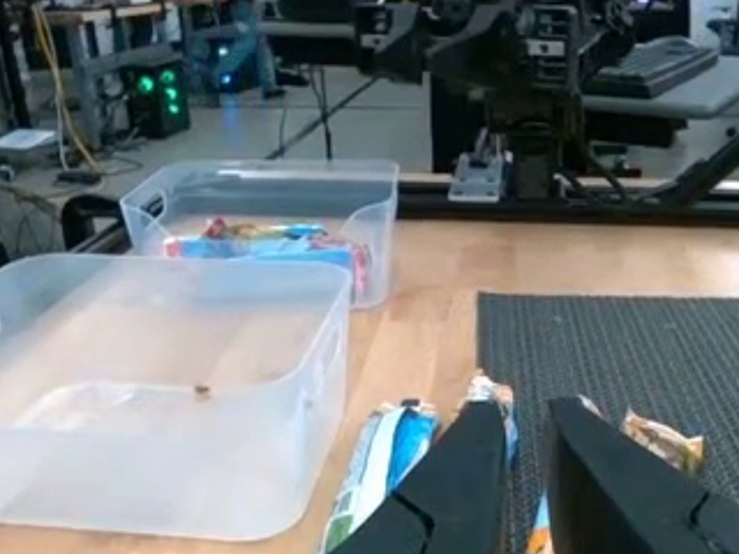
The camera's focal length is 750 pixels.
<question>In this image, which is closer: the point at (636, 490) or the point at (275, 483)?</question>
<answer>Looking at the point at (636, 490) and the point at (275, 483), what sits nearer the lens is the point at (636, 490).</answer>
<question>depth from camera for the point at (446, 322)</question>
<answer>The distance between the camera and the point at (446, 322) comes out to 53.6 centimetres.</answer>
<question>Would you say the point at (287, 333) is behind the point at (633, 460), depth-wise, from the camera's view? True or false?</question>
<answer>True.</answer>
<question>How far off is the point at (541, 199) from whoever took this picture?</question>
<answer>The point at (541, 199) has a depth from the camera of 72.7 centimetres.</answer>
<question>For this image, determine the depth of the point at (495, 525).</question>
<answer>Along the camera's viewing axis, the point at (495, 525) is 6.8 centimetres out.</answer>
